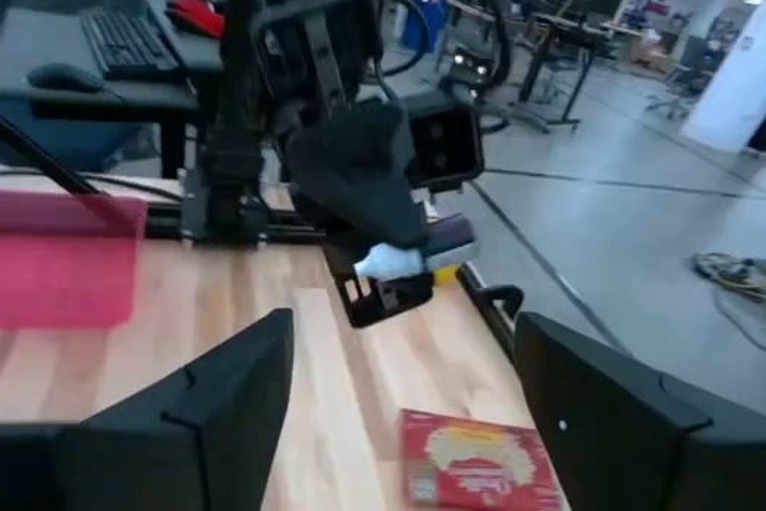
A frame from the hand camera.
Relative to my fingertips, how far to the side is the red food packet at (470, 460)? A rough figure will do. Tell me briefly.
98 millimeters right to line up with the red food packet at (470, 460).
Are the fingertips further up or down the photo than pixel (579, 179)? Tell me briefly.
The fingertips are further down in the photo.
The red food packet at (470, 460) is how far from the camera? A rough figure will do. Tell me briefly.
The camera is 484 millimeters from the red food packet at (470, 460).
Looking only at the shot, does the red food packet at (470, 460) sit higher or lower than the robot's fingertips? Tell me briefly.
The red food packet at (470, 460) is lower in the shot.
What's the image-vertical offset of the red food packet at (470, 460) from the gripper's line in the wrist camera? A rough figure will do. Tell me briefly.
Moving 315 millimeters down aligns it.
